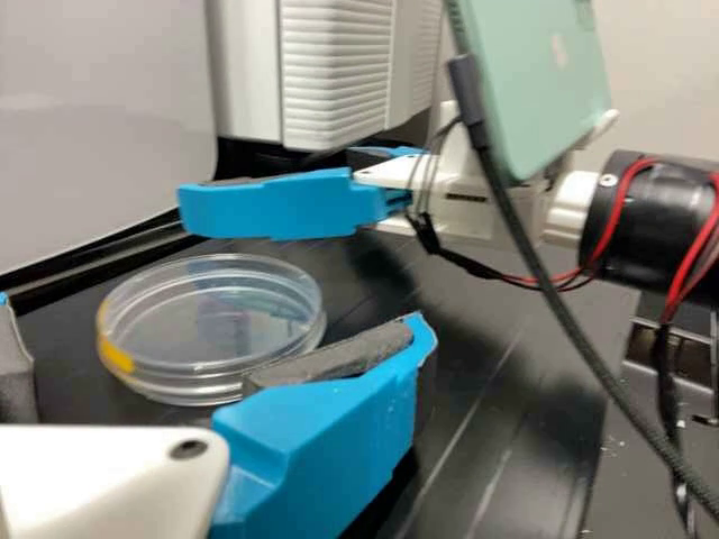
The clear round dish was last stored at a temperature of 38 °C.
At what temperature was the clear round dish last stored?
The dish was last stored at 38 °C.
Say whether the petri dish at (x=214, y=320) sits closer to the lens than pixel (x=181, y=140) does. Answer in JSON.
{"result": true}
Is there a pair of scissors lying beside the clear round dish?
No, there are no scissors beside the dish.
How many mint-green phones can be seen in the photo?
One phone
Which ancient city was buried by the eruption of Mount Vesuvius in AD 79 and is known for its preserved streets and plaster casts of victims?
Pompeii
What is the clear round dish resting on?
The clear round dish is resting on a flat black surface.
